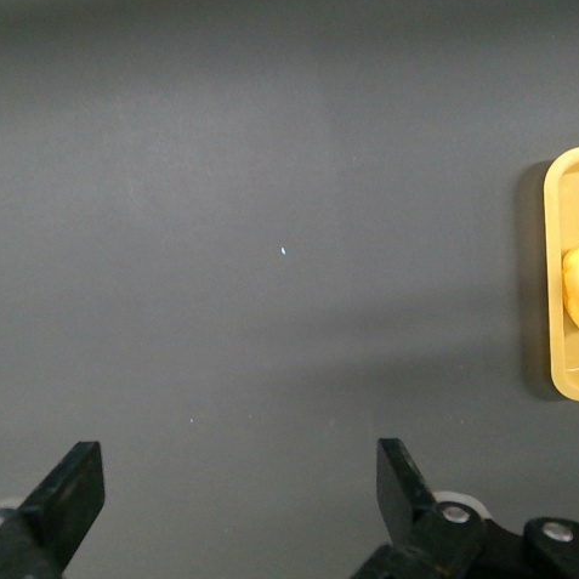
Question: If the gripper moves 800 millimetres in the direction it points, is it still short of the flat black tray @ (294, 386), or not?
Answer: I don't see the flat black tray anywhere in the frame.

